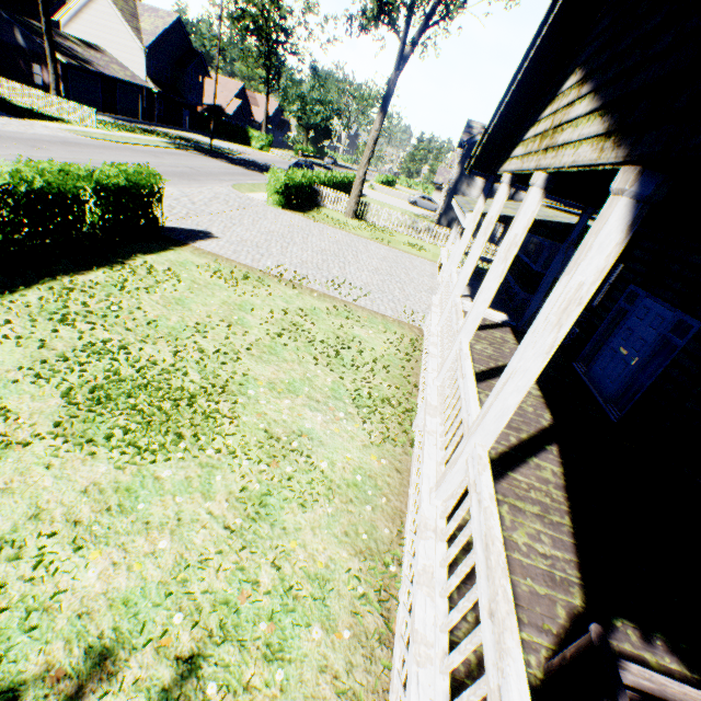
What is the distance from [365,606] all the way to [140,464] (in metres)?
3.20

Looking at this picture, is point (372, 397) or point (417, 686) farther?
point (372, 397)

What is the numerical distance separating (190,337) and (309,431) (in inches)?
128

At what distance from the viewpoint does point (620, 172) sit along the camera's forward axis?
2385 millimetres

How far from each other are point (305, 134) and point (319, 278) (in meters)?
71.3

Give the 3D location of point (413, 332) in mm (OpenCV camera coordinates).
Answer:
(1894, -543, 10539)

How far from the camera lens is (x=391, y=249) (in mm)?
19625

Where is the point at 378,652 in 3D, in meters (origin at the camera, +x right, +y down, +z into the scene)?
(0.28, 3.00, 3.49)

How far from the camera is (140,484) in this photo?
425cm

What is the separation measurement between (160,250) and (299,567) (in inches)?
389

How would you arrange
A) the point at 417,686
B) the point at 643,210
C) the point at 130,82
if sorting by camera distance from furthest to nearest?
the point at 130,82
the point at 417,686
the point at 643,210

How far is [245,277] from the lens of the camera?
10.4 m

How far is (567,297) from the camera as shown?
8.64 feet

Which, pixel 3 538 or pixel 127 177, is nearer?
pixel 3 538

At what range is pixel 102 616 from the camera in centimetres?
314

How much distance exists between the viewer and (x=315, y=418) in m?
6.11

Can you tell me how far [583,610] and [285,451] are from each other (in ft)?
12.8

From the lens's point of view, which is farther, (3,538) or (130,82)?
(130,82)

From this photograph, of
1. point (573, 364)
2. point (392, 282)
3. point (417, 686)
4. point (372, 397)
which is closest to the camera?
point (417, 686)

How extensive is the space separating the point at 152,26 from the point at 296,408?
53.8m

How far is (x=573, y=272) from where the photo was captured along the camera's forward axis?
2580 mm

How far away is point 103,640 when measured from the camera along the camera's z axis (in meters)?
3.01

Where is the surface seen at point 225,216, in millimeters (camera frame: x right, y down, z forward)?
(-5605, -5996, 15664)
